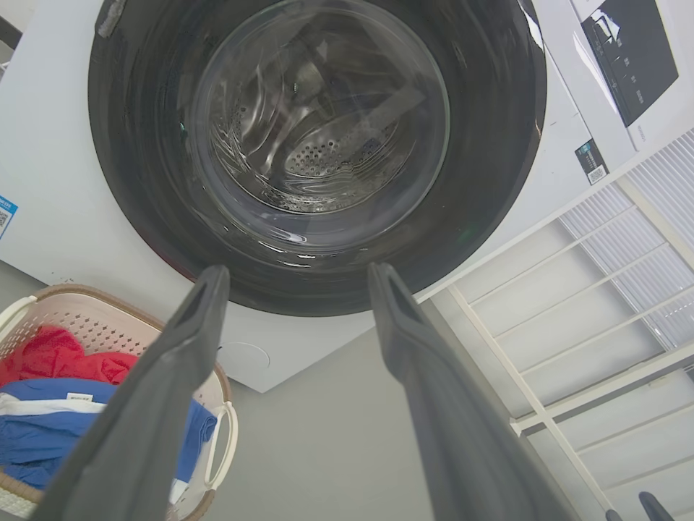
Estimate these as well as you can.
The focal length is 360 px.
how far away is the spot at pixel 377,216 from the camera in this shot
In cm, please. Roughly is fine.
The spot at pixel 377,216 sits about 52 cm away.
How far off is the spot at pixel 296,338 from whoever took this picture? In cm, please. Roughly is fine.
Approximately 63 cm.
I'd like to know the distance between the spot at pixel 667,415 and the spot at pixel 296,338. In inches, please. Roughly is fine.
Looks like 73 in.
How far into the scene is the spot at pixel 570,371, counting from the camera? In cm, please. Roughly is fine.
It's about 181 cm away.
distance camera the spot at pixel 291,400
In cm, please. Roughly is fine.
I'd estimate 84 cm.
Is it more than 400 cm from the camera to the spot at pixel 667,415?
no
